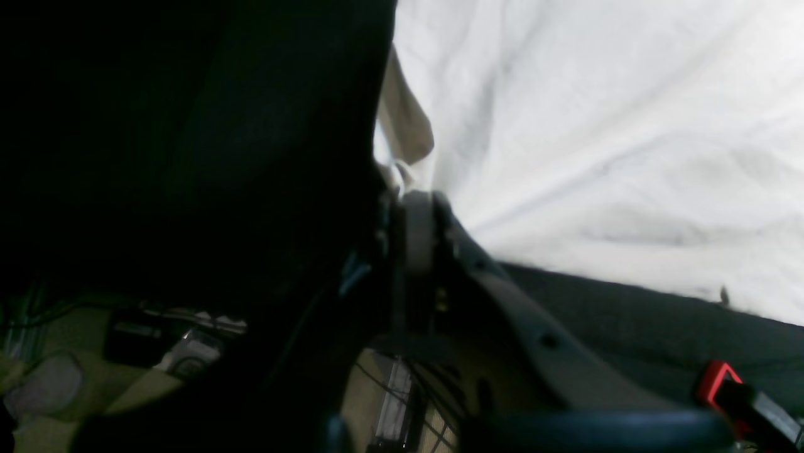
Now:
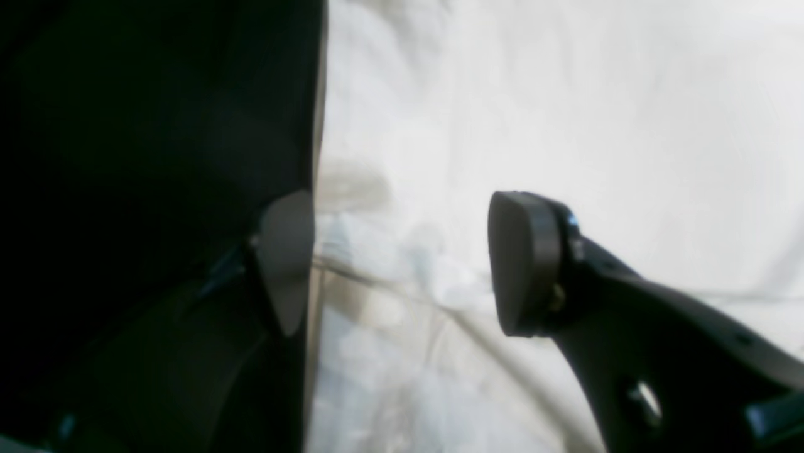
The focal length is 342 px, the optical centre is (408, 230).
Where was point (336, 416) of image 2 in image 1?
out of view
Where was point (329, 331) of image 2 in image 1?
out of view
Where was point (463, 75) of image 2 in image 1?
out of view
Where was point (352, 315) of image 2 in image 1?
out of view
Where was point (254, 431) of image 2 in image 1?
out of view
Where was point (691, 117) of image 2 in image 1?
out of view
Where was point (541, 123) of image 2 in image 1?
out of view
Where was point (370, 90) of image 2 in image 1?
out of view
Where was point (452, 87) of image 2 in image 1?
out of view
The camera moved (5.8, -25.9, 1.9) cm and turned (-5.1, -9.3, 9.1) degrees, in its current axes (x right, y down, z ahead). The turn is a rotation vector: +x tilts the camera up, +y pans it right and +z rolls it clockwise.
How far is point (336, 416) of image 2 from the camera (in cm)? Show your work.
Match in image 1: out of view, so can't triangulate
Depth by eye ~ 15.2 cm
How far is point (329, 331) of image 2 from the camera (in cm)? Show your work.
Match in image 1: out of view, so can't triangulate
Depth by eye ~ 15.5 cm
